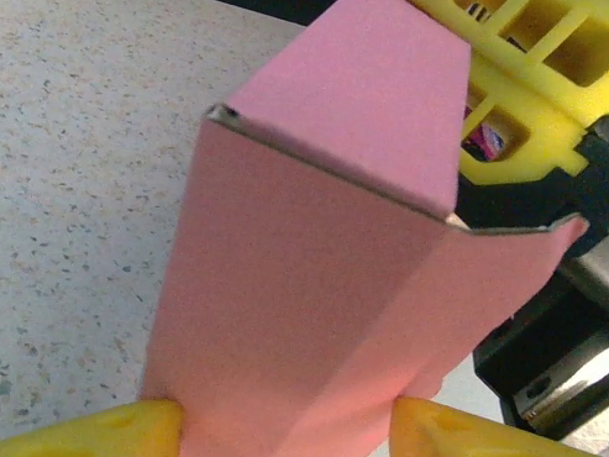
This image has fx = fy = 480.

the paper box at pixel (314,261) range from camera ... 0.06 meters
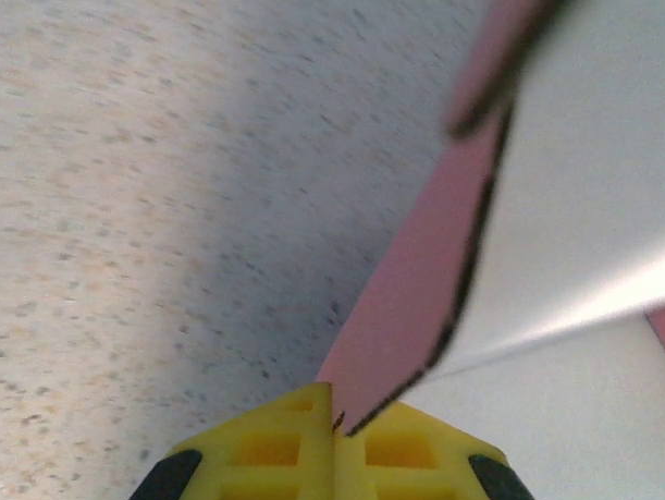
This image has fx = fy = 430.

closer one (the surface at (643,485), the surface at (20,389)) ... The surface at (20,389)
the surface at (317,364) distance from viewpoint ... 0.18 meters
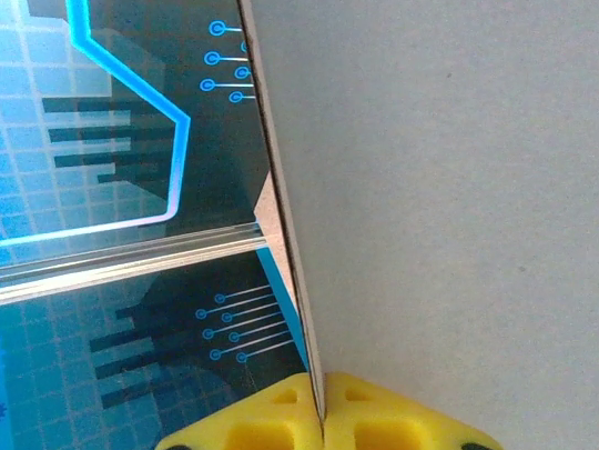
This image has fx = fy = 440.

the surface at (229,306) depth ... 0.75 meters
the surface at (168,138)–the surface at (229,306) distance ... 0.32 meters
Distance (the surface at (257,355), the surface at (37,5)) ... 0.55 meters
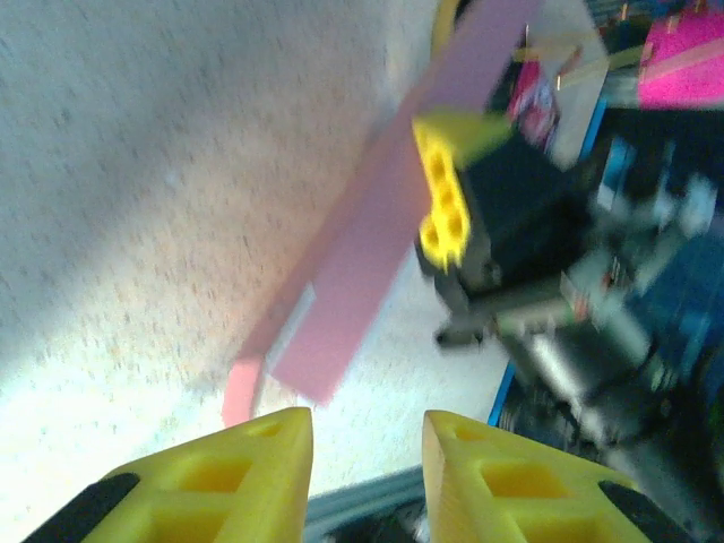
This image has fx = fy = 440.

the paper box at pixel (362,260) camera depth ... 0.17 meters
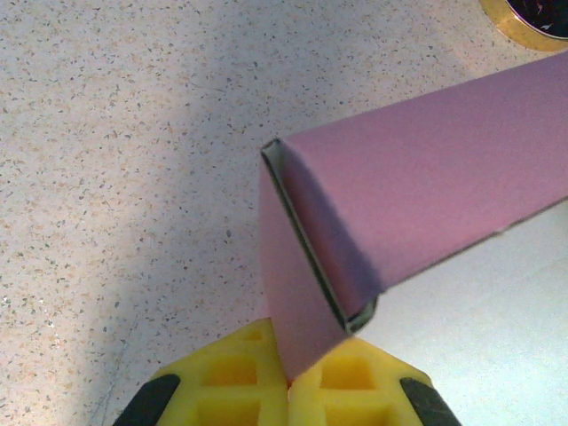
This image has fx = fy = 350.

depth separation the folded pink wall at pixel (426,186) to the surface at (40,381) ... 0.18 meters
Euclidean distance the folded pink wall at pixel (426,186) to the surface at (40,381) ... 0.29 meters
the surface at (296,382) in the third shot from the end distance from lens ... 0.09 meters
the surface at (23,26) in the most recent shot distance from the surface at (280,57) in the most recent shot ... 0.19 meters
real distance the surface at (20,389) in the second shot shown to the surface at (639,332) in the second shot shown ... 0.28 meters
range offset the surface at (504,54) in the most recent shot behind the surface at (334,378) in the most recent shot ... 0.27 meters
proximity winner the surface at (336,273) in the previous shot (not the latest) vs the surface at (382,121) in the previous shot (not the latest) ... The surface at (336,273) in the previous shot (not the latest)
